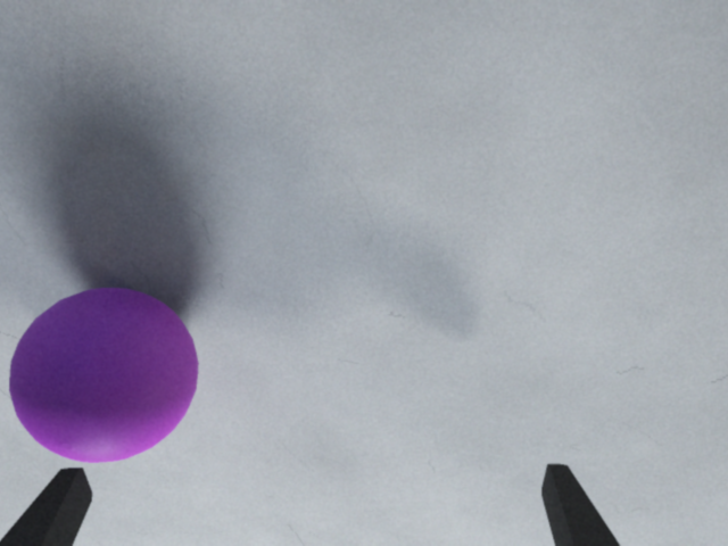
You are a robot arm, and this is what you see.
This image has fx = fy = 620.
[request] Would moving the gripper 3 cm in its pointing direction leave it still before the ball? Write 1 for yes and 0 for no.
[reply] 0
[request] Which way to the spot at (x=130, y=132) from the tool tip, left or right?
[reply] Left.
[request] Robot, how far forward along the gripper's axis is the spot at (x=382, y=515) from your fingertips, in centimeters?
[reply] Approx. 5.1 cm.
[request] The spot at (x=382, y=515), left of the hand or right of it?
[reply] Right.
[request] Is the gripper more to the left than the ball is? Write 1 for yes and 0 for no.
[reply] 0
[request] Tell me if the tool tip is pointed at the spot at (x=280, y=322) with no more than 2.7 cm of miss. Write 1 for yes and 0 for no.
[reply] 1
